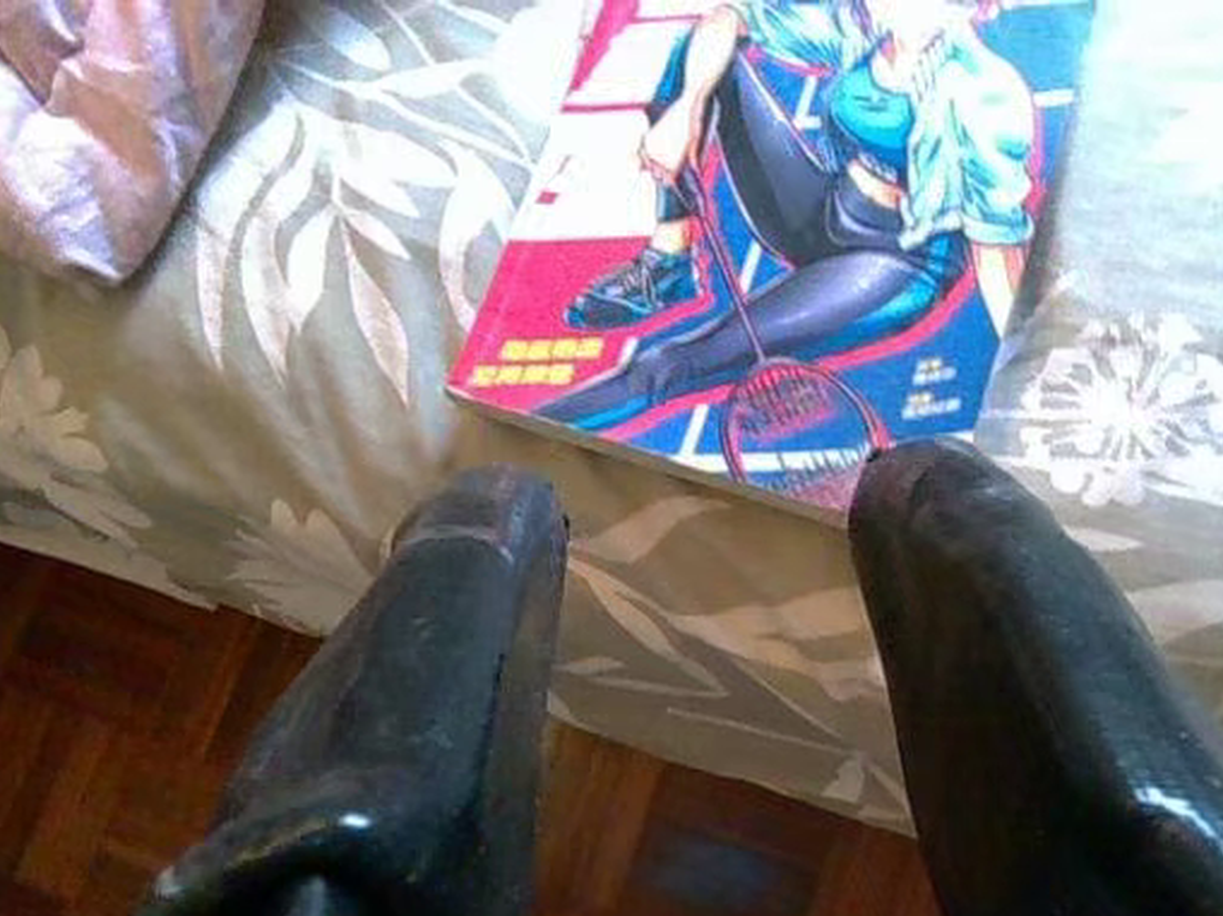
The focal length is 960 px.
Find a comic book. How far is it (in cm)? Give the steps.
Location: (755, 282)
Endpoints: (550, 131), (1018, 280)
Size in pixels = √((1018 − 550)² + (280 − 131)²) = 491 px
True size ≈ 14.5 cm
Depth = focal length × true size ÷ size in pixels = 960 × 14.5 ÷ 491 = 28.4 cm
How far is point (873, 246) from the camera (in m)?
0.27
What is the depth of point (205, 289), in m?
0.30
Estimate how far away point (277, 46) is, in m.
0.31
